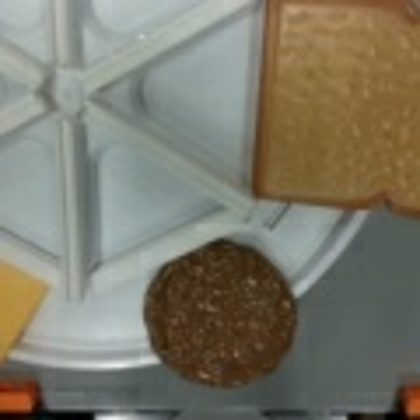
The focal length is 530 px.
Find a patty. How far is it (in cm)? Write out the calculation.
Pixel: (222, 313)
Opposite edges: (154, 349), (286, 283)
Apparent span = √((286 − 154)² + (349 − 283)²) = 148 px
Real span ≈ 7.2 cm
Distance from the camera = focal length × real span / apparent span = 530 × 7.2 / 148 = 25.8 cm
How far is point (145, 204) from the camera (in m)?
0.24
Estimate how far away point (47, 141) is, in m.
0.22
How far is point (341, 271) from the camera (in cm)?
35.1
